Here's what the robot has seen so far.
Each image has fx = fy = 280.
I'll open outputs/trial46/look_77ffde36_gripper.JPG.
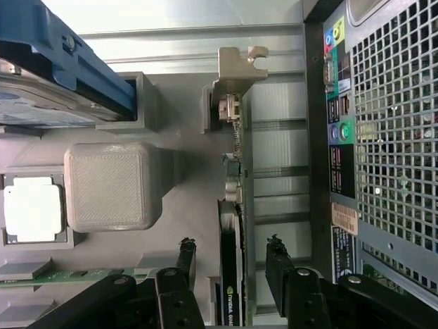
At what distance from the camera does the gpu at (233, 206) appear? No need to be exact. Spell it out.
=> sixteen centimetres
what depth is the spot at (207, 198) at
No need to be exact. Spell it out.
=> twenty-three centimetres
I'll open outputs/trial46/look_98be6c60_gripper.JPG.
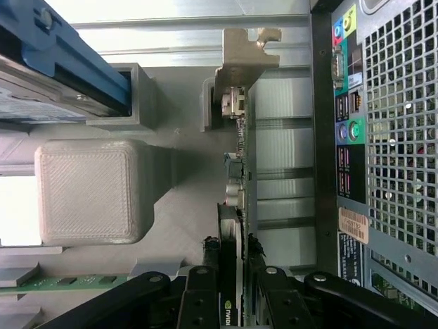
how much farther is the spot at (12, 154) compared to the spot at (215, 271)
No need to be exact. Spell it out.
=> ten centimetres
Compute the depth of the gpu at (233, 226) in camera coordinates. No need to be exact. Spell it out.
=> fourteen centimetres
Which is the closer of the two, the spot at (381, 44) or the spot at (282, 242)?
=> the spot at (381, 44)
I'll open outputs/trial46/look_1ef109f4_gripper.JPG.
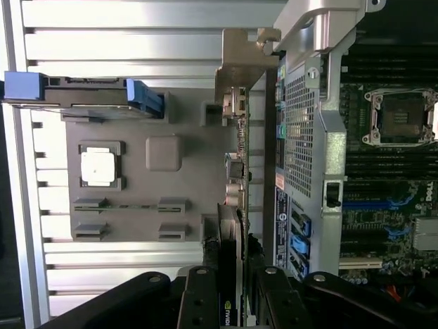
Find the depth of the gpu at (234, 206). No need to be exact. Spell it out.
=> sixteen centimetres
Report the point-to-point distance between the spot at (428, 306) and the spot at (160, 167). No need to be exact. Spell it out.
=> thirty-seven centimetres
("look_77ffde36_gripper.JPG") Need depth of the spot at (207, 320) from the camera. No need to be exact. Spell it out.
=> twenty-three centimetres
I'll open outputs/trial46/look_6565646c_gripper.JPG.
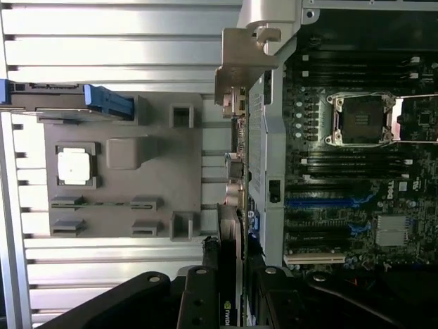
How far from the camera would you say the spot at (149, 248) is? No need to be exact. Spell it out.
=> forty-one centimetres
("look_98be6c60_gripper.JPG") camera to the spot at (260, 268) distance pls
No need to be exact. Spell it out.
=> eleven centimetres
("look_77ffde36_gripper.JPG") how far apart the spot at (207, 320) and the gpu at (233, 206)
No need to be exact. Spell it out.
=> thirteen centimetres
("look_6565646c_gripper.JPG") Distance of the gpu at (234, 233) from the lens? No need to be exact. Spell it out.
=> fourteen centimetres
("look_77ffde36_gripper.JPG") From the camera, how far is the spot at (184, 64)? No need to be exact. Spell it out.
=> twenty-three centimetres
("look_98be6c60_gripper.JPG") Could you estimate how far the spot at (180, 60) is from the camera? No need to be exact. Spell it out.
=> twenty-one centimetres
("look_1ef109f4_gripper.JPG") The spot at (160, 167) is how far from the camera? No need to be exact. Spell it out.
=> twenty-three centimetres
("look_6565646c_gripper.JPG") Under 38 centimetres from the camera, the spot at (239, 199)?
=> yes
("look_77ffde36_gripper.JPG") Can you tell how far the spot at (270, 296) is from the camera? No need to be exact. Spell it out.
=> twenty-four centimetres
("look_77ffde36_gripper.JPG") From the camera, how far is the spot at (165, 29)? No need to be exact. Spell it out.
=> twenty-three centimetres
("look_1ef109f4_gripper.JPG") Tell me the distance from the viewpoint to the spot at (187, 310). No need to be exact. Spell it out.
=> eight centimetres
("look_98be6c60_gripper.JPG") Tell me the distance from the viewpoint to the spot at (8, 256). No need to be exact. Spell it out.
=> twenty-one centimetres
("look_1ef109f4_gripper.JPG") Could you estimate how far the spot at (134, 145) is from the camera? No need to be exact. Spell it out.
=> thirty-seven centimetres
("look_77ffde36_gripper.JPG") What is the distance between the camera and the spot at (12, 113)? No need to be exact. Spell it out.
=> fifteen centimetres
